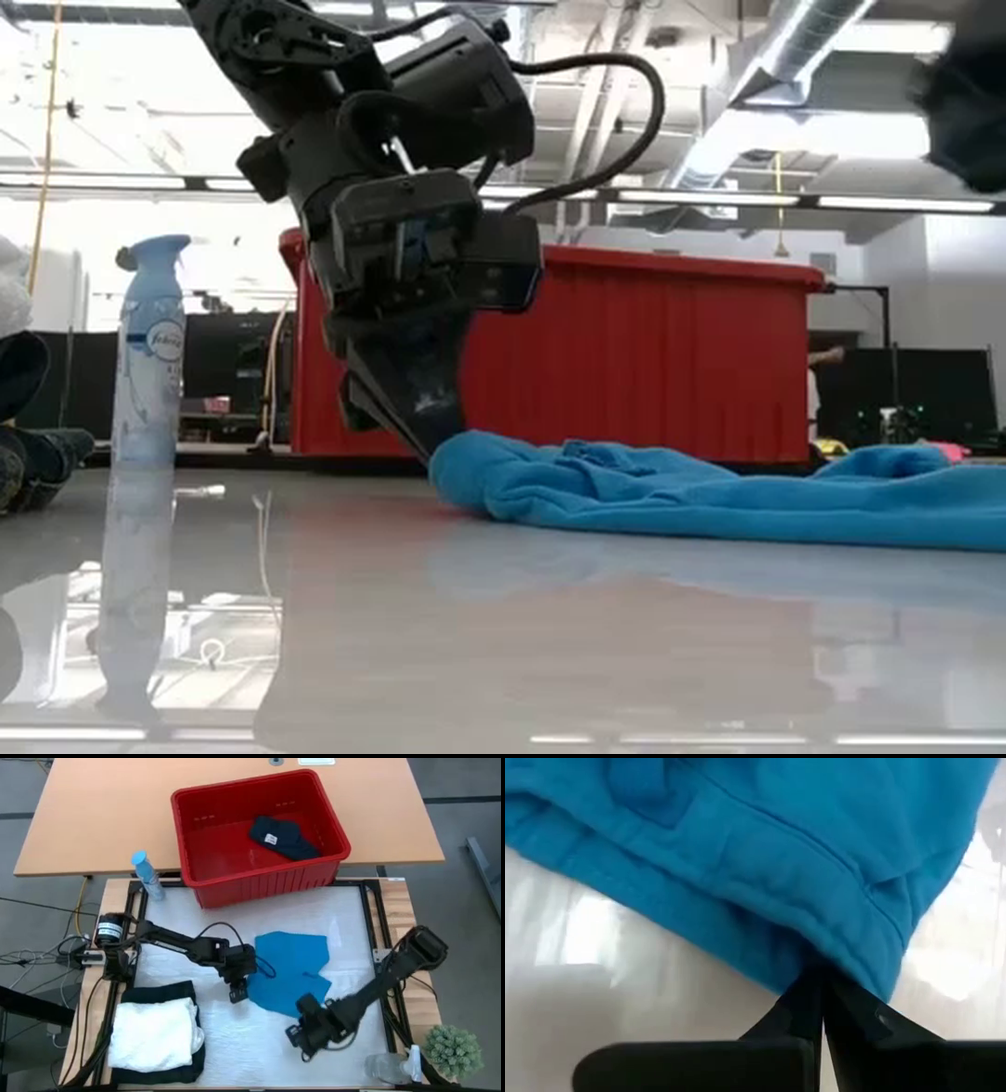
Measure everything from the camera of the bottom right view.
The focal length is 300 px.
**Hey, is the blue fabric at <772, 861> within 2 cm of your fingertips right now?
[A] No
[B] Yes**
A

